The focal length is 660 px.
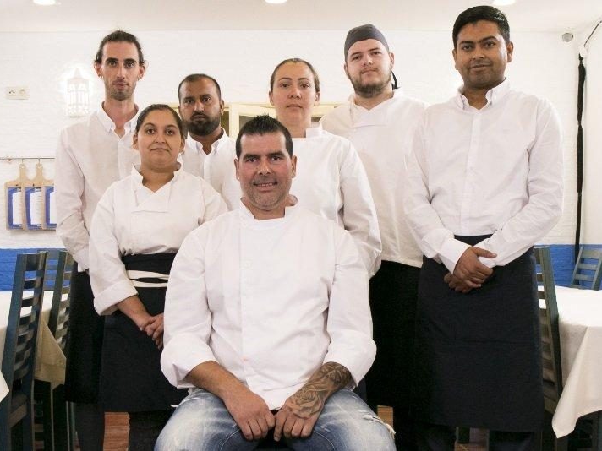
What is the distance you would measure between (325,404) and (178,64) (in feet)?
16.5

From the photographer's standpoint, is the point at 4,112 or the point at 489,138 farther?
the point at 4,112

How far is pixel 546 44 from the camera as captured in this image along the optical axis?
20.3 feet

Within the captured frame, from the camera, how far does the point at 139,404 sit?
2050 mm

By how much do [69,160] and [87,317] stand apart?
584 mm

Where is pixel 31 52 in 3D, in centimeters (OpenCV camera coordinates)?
(-247, -159, 614)

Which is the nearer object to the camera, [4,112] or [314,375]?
[314,375]

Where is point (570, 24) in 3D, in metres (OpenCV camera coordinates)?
(2.41, -1.80, 5.93)

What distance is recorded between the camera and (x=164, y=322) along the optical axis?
1872 mm

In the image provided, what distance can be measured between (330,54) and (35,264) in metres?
4.24

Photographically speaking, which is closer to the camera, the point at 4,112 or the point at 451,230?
the point at 451,230

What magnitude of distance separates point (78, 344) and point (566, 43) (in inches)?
214

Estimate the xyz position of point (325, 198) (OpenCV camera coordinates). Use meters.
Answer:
(0.08, -0.09, 2.27)

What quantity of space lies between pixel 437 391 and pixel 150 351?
2.96 ft

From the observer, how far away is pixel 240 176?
192cm

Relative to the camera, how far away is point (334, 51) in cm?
619

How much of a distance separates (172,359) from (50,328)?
1637mm

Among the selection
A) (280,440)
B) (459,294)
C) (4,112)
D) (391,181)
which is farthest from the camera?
(4,112)

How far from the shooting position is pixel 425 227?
2104 millimetres

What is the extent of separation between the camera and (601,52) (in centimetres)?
569

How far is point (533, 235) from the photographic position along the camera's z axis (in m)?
1.99

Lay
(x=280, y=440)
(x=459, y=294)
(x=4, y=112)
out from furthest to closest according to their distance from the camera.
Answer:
(x=4, y=112) > (x=459, y=294) > (x=280, y=440)

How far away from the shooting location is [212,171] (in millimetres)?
2532
